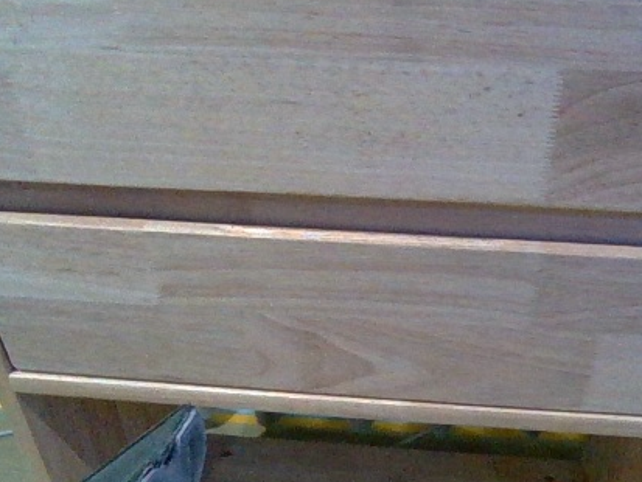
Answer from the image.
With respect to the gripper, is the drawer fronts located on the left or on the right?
Left.
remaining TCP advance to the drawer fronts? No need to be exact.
28 cm.
